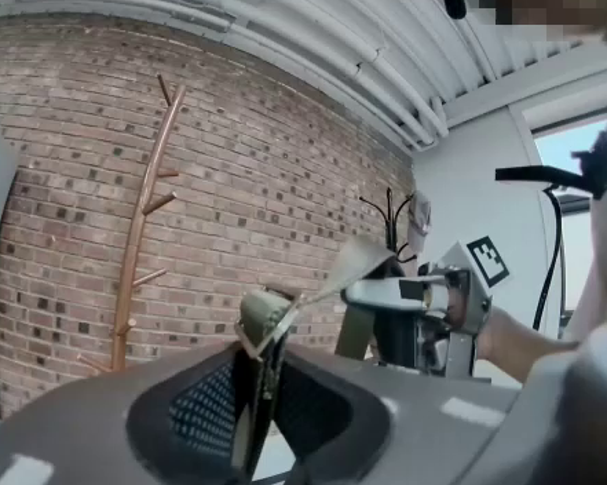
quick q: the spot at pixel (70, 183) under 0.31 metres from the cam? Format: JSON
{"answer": false}
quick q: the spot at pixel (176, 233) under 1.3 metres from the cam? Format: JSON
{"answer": true}
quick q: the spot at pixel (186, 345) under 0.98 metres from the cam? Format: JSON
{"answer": true}
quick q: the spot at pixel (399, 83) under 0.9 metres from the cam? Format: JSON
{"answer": false}
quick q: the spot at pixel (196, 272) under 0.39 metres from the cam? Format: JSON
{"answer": false}
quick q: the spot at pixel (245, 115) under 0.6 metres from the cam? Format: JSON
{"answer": false}
